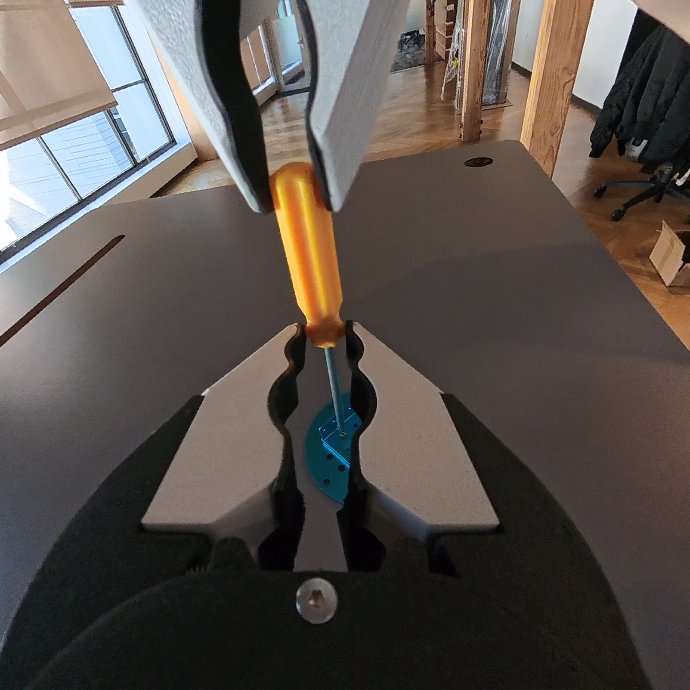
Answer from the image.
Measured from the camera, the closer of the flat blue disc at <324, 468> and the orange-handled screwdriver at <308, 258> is the orange-handled screwdriver.
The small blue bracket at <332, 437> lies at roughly 203 millimetres from the camera.
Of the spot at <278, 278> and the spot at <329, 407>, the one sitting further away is the spot at <278, 278>.
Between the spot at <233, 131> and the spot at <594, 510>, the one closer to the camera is the spot at <233, 131>.
